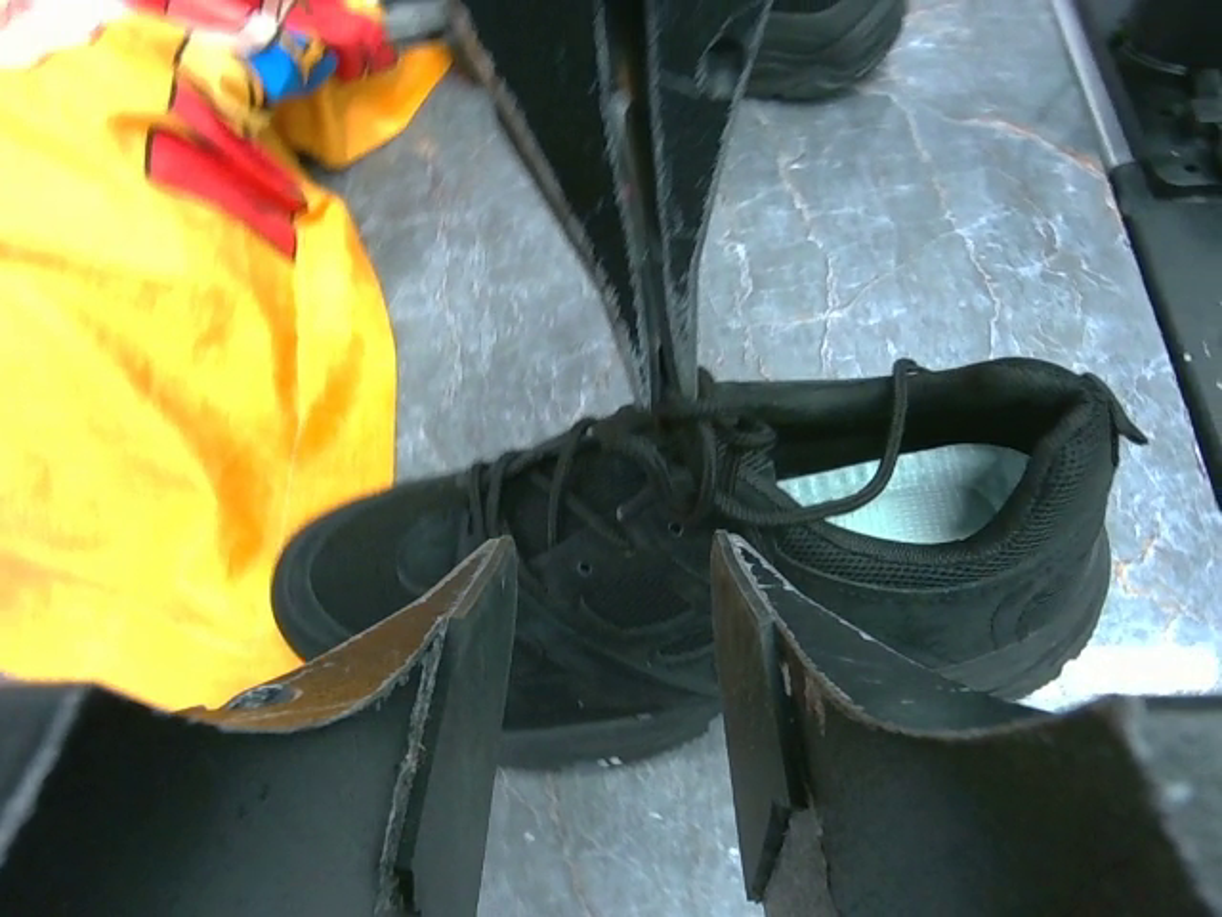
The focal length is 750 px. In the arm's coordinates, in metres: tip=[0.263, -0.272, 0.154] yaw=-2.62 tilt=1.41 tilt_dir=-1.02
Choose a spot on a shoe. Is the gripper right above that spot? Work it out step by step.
Shoe: pixel (965, 554)
Where the gripper would land: (667, 658)
Offset right in the image ≈ 0.080 m
Offset up in the image ≈ 0.015 m
Image right, in the arm's axes = (cos(yaw), sin(yaw)) = (cos(-2.62), sin(-2.62)) = (-0.867, -0.498)
Image up, in the arm's axes = (-sin(yaw), cos(yaw)) = (0.498, -0.867)
Move = offset right × image right + offset up × image up = 0.080 × (-0.867, -0.498) + 0.015 × (0.498, -0.867) = (-0.062, -0.053) m
New position = tip + move = (0.263, -0.272) + (-0.062, -0.053) = (0.201, -0.325) m
Distance to move = √((-0.062)² + (-0.053)²) = 0.082 m
Lined up (within 0.02 m)? 0.082 ≥ 0.02, so no
